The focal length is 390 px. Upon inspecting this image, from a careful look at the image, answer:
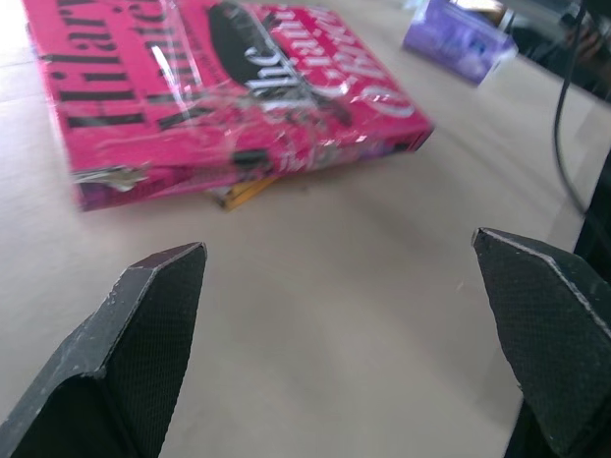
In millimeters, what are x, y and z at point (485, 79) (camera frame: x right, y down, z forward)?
(228, -190, 490)

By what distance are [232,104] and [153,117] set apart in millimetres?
44

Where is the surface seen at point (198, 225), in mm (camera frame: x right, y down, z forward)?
(-57, -2, 210)

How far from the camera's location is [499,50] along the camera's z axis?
1.459 feet

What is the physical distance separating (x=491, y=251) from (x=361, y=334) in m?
0.109

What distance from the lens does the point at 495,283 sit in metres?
0.093

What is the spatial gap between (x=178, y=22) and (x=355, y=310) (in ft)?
0.676

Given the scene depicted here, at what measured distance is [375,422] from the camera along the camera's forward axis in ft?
0.541

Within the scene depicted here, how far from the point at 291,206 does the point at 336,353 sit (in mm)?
96

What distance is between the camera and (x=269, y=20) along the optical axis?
0.929ft

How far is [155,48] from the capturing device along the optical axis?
220 millimetres

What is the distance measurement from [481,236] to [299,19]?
0.261 m

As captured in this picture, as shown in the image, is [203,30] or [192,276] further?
[203,30]

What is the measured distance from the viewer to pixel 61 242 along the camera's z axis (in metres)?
0.178

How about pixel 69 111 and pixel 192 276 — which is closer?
pixel 192 276

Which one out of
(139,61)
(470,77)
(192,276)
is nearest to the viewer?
(192,276)

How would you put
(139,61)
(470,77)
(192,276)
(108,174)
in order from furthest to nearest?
(470,77) > (139,61) > (108,174) > (192,276)

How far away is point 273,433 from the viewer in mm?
148

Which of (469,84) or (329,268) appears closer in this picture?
(329,268)

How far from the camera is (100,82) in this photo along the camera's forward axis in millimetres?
188

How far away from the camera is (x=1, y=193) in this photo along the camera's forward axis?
18.6cm

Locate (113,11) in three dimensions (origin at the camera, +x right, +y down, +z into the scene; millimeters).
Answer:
(-113, -128, 228)

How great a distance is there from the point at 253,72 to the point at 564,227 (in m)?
0.271
